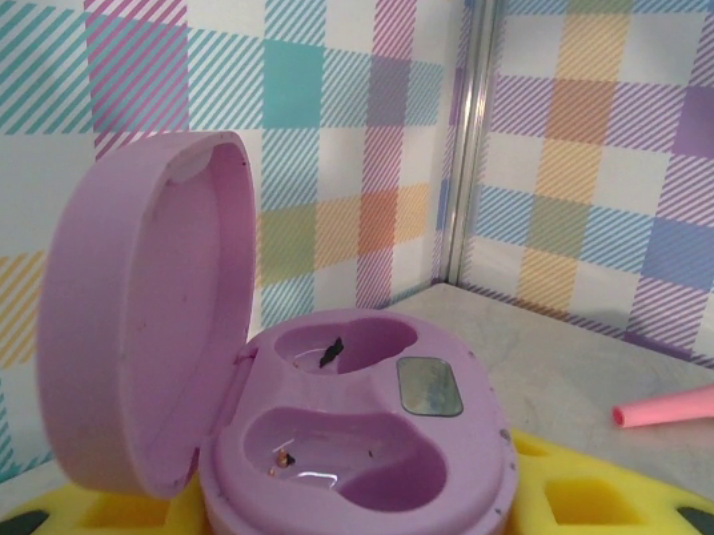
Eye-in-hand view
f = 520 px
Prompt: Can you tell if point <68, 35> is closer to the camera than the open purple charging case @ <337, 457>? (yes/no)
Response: no

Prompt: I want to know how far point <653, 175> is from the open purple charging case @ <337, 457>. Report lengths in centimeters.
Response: 79.0 cm

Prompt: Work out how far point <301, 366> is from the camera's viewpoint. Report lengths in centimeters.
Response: 9.1 cm

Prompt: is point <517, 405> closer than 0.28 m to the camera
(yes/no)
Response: no

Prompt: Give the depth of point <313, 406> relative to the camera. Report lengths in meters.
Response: 0.071 m

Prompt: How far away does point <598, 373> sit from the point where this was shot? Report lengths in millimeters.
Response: 626 mm

